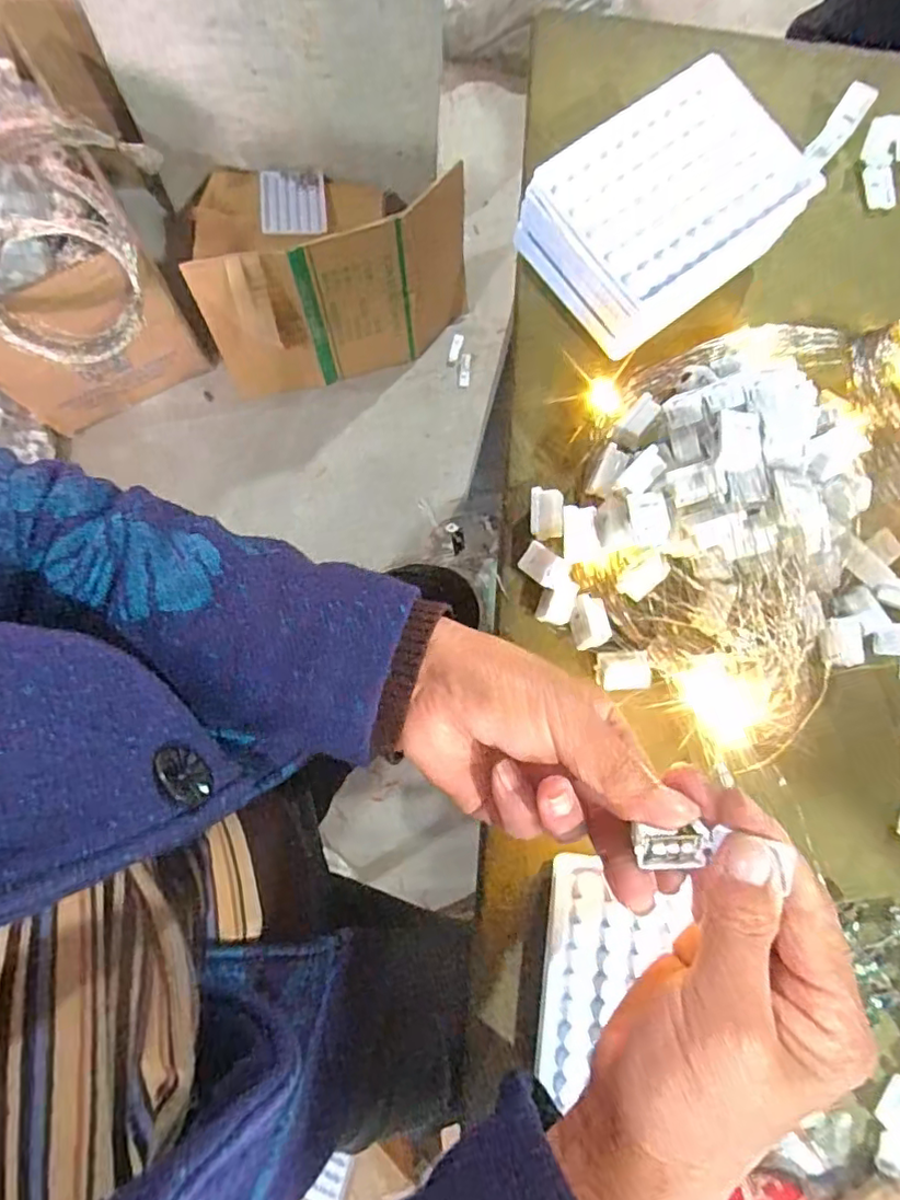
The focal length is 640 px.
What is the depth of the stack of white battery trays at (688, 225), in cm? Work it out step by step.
Edges: (548, 288), (774, 119)
Real size ≈ 16.2 cm
Size in pixels = √((774 - 548)² + (288 - 119)²) = 282 px
Distance = focal length · real size / size in pixels = 640 · 16.2 / 282 = 36.8 cm
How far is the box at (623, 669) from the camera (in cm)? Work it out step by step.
Edges: (595, 672), (651, 672)
Real size ≈ 3.0 cm
Size in pixels = 651 - 595 = 56 px
Distance = focal length · real size / size in pixels = 640 · 3.0 / 56 = 34.3 cm
